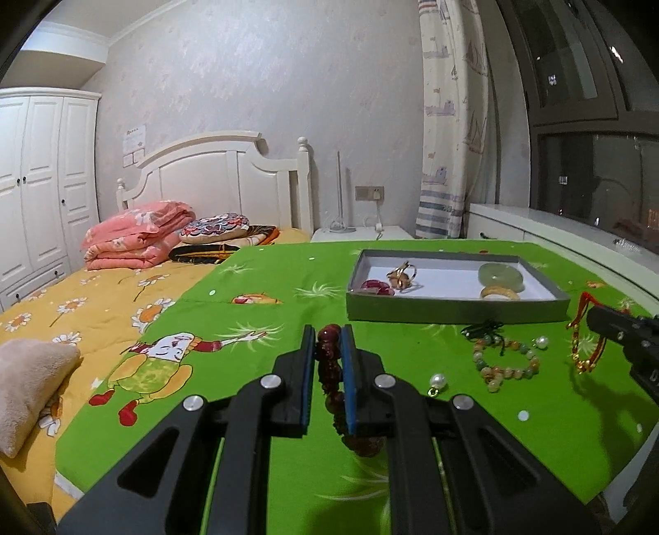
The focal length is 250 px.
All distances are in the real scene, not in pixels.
> Distance of pixel <372, 326> relative to pixel <502, 364>? A rough figure will do. Answer in a sentence.
The actual distance between pixel <502, 364> and pixel <372, 326> is close to 14 cm.
> Which is nearer to us in this shot, pixel <372, 326> or pixel <258, 185>? Answer in a sentence.
Checking pixel <372, 326> against pixel <258, 185>, the one with less depth is pixel <372, 326>.
> Is the distance from the camera to pixel <371, 219> smaller than the distance from the camera to pixel <272, 264>? Write 1 for yes and 0 for no.
0
